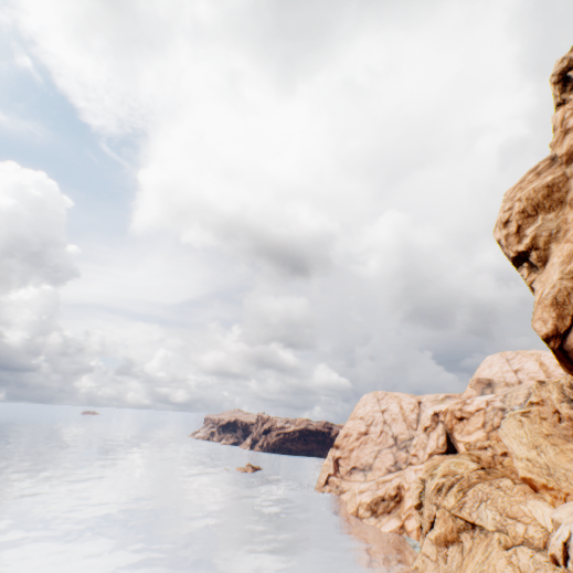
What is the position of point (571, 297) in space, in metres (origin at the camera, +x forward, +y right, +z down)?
(7.96, 6.34, 0.24)

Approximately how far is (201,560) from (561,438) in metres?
53.6

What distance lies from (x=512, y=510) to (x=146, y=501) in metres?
70.0

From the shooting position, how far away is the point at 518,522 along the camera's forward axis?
49.2 metres

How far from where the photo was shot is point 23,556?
163 ft

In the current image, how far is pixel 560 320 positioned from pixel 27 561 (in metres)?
68.6

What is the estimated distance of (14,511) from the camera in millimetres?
66368

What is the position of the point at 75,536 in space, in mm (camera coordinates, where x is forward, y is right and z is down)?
(57658, -34264, 40411)

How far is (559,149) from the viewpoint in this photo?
34.5ft

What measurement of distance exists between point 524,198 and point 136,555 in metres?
66.1

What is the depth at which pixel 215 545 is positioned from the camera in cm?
5774

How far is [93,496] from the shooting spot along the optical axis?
79109 millimetres

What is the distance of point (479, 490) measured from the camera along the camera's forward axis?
2196 inches

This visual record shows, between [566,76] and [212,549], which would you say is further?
[212,549]

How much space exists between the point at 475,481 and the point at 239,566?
3890 centimetres

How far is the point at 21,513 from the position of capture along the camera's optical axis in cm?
6558

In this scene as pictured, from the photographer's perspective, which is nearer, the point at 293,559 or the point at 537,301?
the point at 537,301

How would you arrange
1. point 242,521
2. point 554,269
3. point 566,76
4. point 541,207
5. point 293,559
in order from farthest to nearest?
point 242,521 → point 293,559 → point 566,76 → point 541,207 → point 554,269

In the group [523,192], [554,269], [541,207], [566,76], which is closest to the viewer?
[554,269]

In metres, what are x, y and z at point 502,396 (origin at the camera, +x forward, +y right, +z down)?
(76.12, 45.94, 23.39)

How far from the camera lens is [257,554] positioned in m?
55.6

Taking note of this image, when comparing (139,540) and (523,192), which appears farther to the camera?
(139,540)

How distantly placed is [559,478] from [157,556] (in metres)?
56.9
